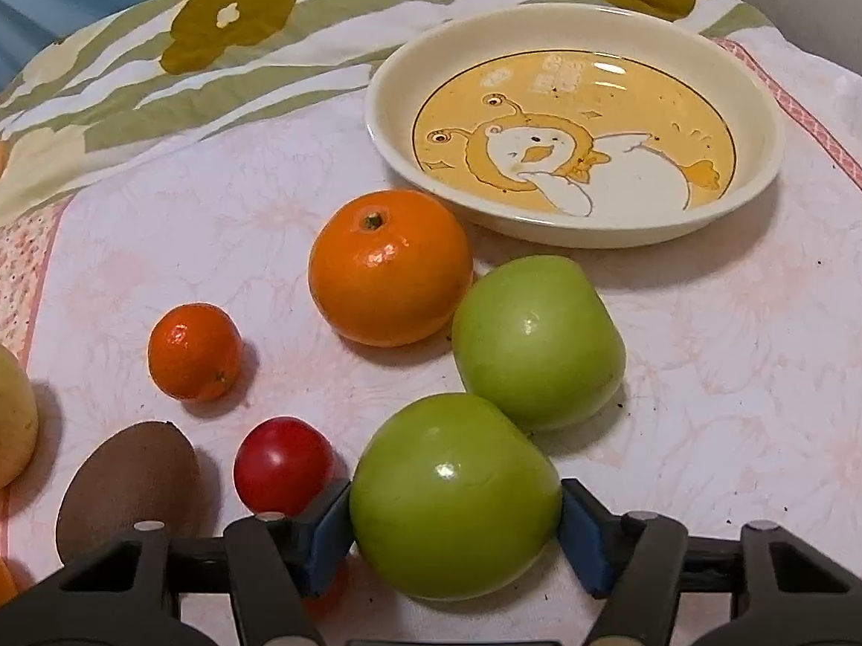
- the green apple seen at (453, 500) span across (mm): 47
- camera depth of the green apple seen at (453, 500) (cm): 11
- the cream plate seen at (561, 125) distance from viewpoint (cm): 26
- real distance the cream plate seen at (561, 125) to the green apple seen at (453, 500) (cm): 21
